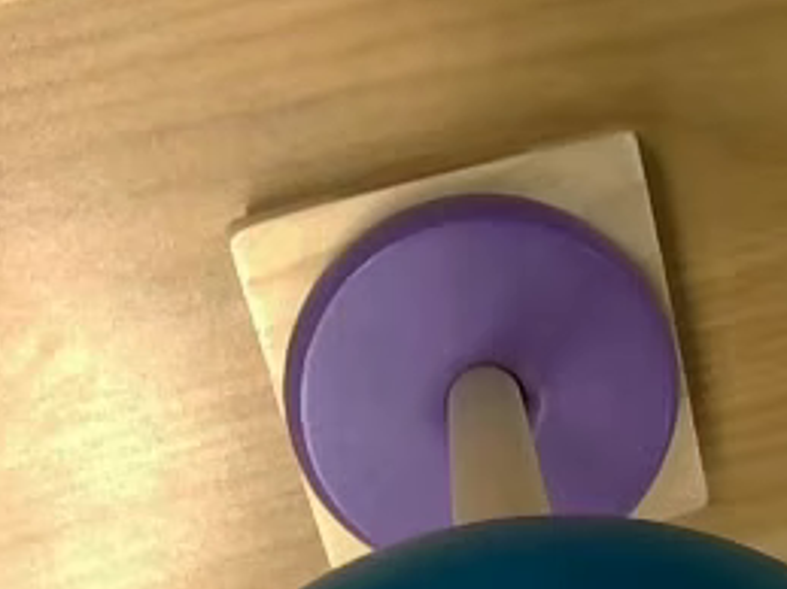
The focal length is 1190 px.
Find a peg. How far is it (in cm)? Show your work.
Location: (496, 463)
Edges: (452, 447), (533, 442)
Size in pixels = sqrt((533 - 452)**2 + (447 - 442)**2) = 81 px
True size ~ 1.3 cm
Distance from the camera = focal length * true size / size in pixels = 1190 * 1.3 / 81 = 19.1 cm
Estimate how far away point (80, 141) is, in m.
0.242
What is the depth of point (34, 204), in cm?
24.5
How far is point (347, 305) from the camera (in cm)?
22.0
